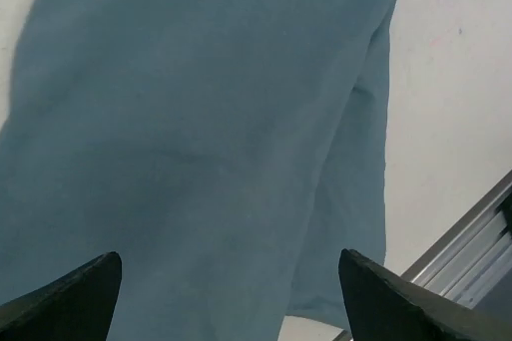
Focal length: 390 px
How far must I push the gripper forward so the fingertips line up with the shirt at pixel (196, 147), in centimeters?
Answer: The approach-axis offset between the TCP and the shirt at pixel (196, 147) is 12.4 centimeters.
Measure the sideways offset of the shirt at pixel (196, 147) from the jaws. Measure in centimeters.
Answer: The TCP must translate sideways to align with the shirt at pixel (196, 147), by 3.0 centimeters left.
